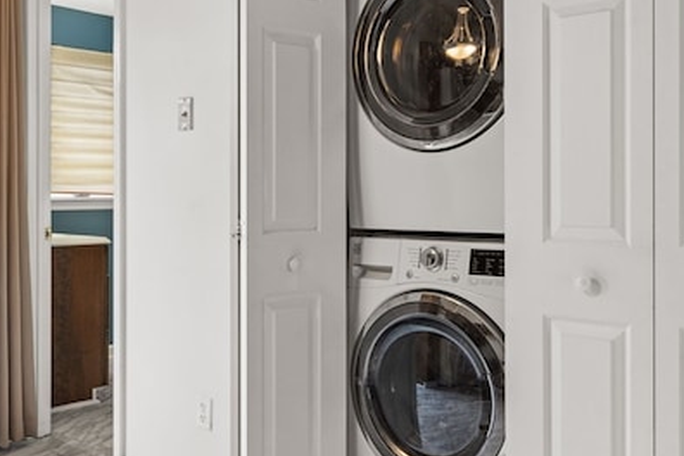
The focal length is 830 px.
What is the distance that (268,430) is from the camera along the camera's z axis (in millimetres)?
2470

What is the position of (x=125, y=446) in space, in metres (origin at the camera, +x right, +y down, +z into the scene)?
(-0.89, 0.89, 3.37)

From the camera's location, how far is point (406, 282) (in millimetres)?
2580

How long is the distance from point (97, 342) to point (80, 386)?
0.25 metres

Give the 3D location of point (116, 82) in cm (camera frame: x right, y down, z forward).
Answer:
(-93, -60, 335)

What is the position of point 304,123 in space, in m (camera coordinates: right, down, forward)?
(-0.12, -0.32, 2.55)

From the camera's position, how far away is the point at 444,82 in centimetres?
247

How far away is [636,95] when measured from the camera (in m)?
1.94

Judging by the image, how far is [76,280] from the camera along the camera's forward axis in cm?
442

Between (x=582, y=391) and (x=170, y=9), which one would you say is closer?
(x=582, y=391)

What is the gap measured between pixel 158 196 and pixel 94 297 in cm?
153

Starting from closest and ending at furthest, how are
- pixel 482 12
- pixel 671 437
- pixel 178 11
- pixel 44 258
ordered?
pixel 671 437, pixel 482 12, pixel 178 11, pixel 44 258

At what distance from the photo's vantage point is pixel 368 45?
2.63 meters

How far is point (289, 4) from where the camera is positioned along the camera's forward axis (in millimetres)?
2483

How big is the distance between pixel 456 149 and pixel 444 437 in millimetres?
856

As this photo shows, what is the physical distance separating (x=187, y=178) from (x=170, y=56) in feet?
1.60

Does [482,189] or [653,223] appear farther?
[482,189]

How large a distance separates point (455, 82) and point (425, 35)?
0.18 m

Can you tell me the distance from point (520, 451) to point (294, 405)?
72 cm

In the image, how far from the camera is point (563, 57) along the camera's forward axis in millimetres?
2030

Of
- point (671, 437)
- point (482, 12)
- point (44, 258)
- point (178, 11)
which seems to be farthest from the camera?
point (44, 258)

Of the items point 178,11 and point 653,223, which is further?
point 178,11

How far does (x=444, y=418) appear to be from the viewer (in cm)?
250
